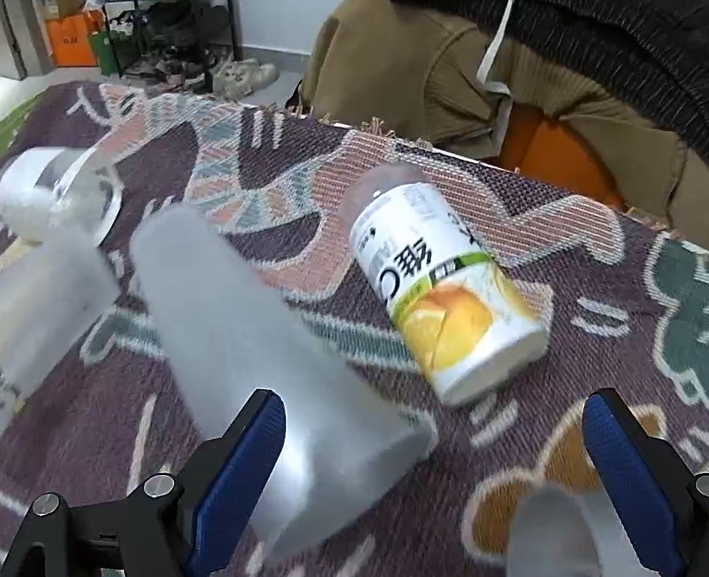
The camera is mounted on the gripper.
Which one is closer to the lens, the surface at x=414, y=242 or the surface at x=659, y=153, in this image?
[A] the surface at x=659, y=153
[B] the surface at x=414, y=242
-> [B] the surface at x=414, y=242
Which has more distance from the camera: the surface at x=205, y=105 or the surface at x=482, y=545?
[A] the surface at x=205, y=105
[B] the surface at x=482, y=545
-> [A] the surface at x=205, y=105
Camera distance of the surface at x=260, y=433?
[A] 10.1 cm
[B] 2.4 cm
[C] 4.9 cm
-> [A] 10.1 cm
